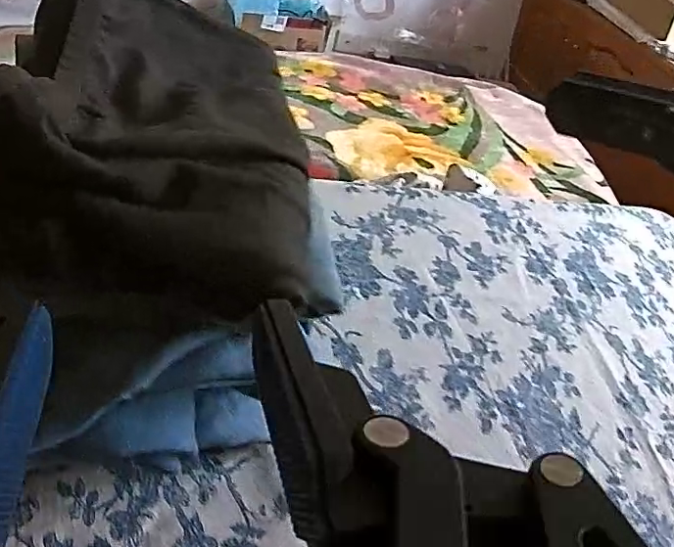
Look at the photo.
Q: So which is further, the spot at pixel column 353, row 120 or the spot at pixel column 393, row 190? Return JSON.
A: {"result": "spot at pixel column 353, row 120"}
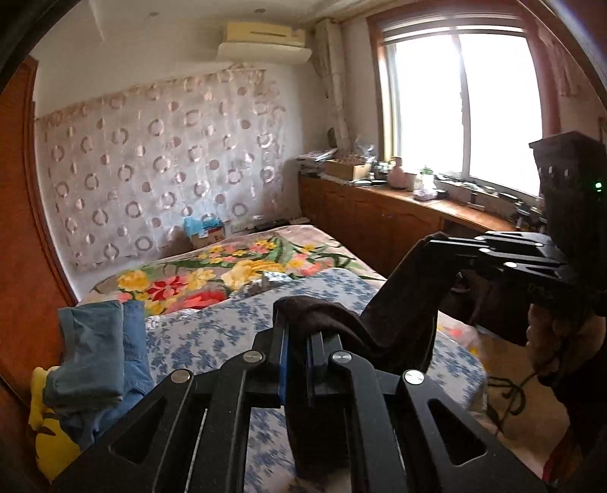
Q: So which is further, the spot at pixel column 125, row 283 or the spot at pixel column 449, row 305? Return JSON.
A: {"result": "spot at pixel column 449, row 305"}
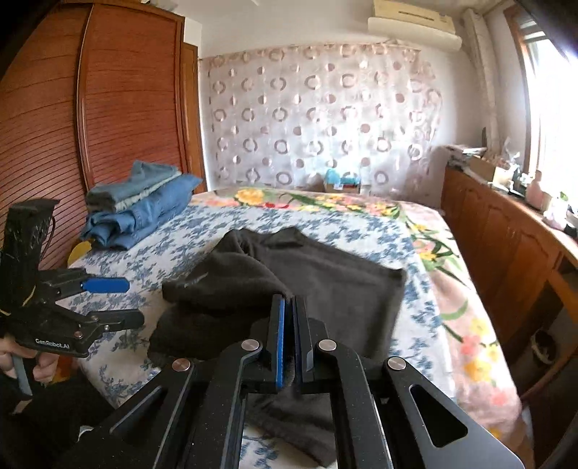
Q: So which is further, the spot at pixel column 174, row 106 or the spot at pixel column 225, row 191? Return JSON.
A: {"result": "spot at pixel column 225, row 191"}
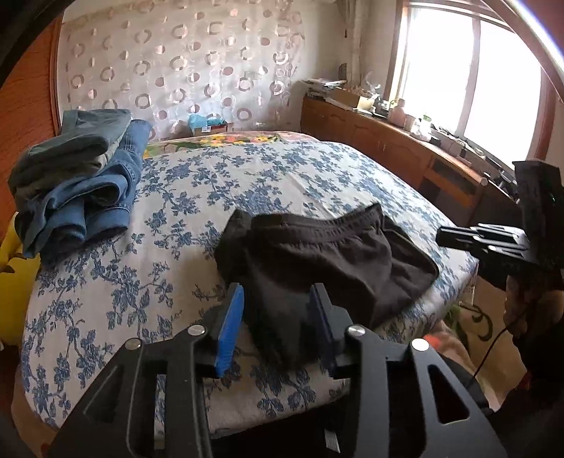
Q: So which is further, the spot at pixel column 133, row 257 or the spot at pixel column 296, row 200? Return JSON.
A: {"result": "spot at pixel column 296, row 200"}
